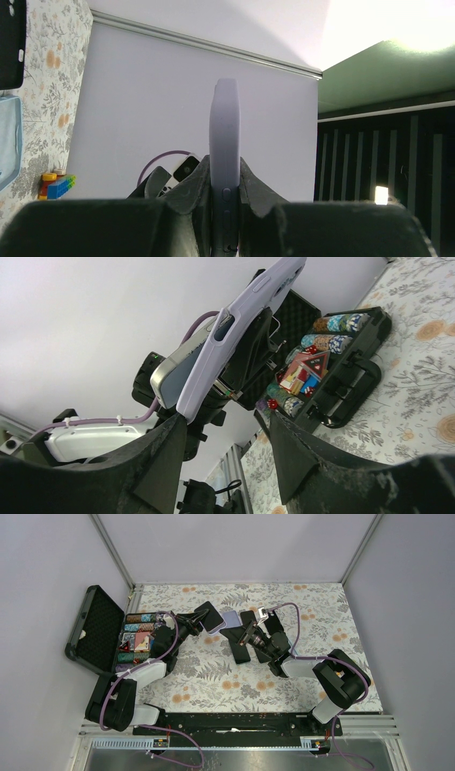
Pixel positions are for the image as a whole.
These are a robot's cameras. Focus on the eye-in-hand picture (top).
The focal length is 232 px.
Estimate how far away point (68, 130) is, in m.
0.671
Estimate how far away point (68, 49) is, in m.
0.585
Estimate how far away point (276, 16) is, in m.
0.696
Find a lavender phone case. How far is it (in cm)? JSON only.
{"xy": [224, 123], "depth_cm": 9.3}
